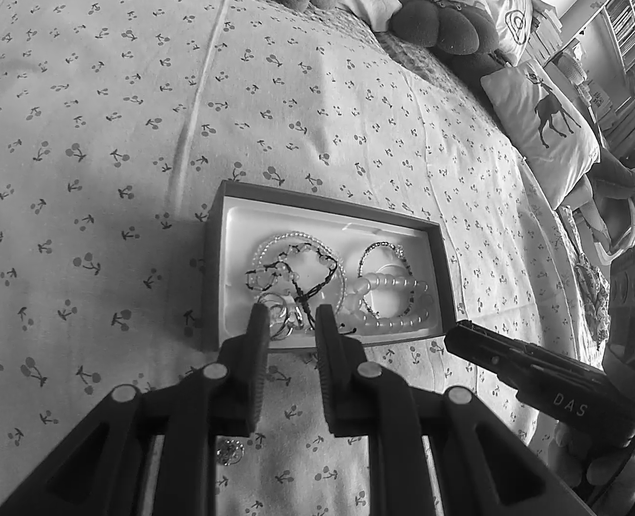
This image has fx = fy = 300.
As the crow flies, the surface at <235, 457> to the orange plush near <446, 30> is 84.1 centimetres.
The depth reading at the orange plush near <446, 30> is 51.7 centimetres.
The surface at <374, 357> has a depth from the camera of 22.9 centimetres.
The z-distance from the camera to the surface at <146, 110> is 19.3 centimetres.
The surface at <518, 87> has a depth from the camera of 56.8 centimetres.
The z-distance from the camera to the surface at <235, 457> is 15.1 centimetres.
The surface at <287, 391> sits 18.4 centimetres from the camera.
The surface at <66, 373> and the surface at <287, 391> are 13.8 centimetres apart.
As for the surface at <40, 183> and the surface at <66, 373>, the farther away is the surface at <40, 183>.
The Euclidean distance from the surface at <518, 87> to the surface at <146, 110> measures 84.1 centimetres.
